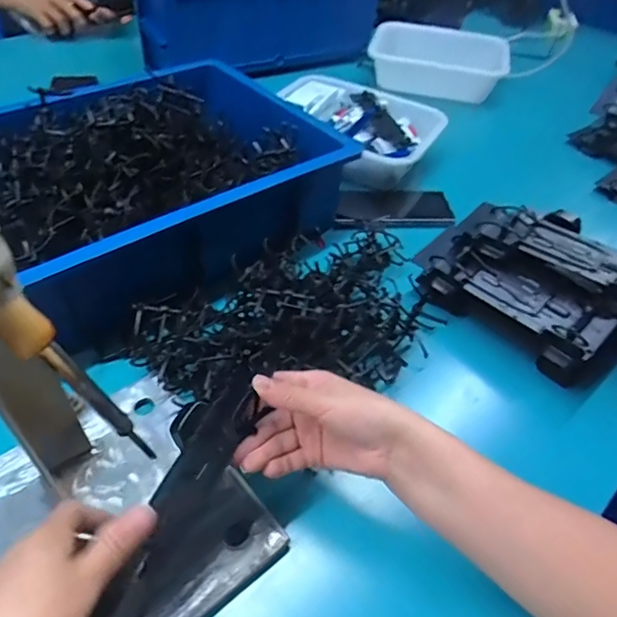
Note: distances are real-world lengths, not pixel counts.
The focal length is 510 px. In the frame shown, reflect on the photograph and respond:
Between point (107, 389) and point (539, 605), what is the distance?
1.212 feet

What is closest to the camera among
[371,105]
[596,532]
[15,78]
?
[596,532]

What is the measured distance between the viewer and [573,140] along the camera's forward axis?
0.783m

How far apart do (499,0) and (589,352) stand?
124.8 cm

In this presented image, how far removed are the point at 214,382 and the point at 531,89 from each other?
29.89 inches

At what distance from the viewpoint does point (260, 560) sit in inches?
13.82

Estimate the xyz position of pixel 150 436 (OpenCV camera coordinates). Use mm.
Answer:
(-131, 106, 422)

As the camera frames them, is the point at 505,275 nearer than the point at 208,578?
No

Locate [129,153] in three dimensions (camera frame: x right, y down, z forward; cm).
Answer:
(-19.2, -16.7, 54.4)

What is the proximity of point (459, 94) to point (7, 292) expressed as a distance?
0.828 m

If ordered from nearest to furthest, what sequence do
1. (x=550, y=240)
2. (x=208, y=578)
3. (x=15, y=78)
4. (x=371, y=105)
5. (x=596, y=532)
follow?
(x=596, y=532)
(x=208, y=578)
(x=550, y=240)
(x=371, y=105)
(x=15, y=78)

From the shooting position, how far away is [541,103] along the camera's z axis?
844 mm

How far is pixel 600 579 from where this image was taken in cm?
29.0

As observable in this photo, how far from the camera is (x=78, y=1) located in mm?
912

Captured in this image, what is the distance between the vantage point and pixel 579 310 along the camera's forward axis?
460 millimetres

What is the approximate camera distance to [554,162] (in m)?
0.807

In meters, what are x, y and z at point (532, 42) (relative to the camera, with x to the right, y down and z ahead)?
(0.491, -0.584, 1.113)

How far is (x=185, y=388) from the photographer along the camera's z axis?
45.5 centimetres

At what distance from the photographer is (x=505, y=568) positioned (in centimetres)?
31.4

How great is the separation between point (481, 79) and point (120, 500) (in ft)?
2.701

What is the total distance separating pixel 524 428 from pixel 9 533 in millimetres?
484

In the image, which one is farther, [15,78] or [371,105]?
[15,78]

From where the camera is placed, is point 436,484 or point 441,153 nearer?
point 436,484
